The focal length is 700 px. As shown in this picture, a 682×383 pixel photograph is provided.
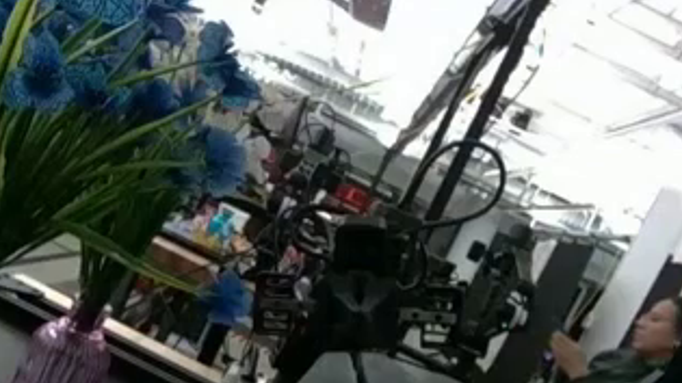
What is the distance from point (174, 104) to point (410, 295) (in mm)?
322

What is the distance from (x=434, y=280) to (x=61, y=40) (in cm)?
40.6

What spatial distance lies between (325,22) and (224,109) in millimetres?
5145

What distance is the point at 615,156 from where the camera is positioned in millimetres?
5203

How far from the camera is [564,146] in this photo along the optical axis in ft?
17.500

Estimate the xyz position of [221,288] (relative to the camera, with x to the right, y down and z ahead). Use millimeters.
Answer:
(-67, 55, 390)

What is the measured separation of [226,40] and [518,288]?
155.5cm

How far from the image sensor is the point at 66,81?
279 millimetres

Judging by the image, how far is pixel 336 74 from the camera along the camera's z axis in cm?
539.0

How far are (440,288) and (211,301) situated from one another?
282 millimetres

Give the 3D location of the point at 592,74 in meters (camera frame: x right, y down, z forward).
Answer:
(1.746, -0.799, 5.119)

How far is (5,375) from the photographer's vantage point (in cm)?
59.8

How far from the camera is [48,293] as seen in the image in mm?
804

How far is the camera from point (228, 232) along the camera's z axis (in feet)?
7.174

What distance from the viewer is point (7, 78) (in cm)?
27.4

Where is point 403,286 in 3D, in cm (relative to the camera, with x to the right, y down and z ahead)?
(5.5, 8.6, 62.4)

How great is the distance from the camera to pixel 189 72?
0.356 metres
